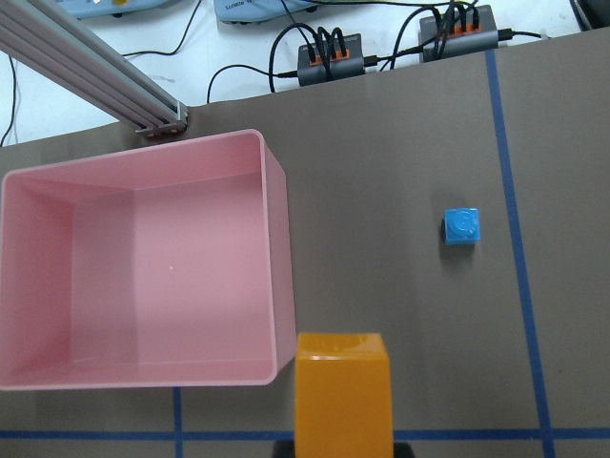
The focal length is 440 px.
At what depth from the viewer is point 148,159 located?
1.601 feet

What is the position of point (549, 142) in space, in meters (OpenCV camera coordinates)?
(0.255, -0.089, 0.461)

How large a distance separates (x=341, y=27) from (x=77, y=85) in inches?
15.30

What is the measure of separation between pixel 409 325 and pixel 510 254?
0.13m

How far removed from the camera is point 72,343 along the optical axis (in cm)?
56.7

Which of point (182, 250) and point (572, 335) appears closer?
point (572, 335)

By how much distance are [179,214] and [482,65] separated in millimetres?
398

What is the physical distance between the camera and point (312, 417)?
0.14m

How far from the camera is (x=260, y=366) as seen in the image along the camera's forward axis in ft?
1.52

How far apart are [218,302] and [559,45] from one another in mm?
476

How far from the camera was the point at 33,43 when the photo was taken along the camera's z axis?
0.38 m

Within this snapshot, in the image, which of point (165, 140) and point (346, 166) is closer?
point (346, 166)

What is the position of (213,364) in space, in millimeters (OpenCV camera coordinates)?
(-106, 156, 501)

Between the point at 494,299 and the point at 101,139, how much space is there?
536 mm

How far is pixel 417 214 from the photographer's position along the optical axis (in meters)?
0.48

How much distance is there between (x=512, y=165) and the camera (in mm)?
466

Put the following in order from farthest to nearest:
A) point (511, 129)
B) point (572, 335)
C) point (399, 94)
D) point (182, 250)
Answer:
point (182, 250), point (399, 94), point (511, 129), point (572, 335)

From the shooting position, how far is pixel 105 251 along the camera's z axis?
575 millimetres

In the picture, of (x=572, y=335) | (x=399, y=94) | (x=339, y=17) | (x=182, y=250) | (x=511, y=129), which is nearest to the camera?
(x=572, y=335)

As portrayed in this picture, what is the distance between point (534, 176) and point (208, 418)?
17.58 inches

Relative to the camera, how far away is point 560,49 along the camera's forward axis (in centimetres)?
47.2

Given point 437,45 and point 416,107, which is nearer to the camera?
point 416,107

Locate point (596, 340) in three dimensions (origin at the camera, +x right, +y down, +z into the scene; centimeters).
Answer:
(27.8, 10.8, 42.1)
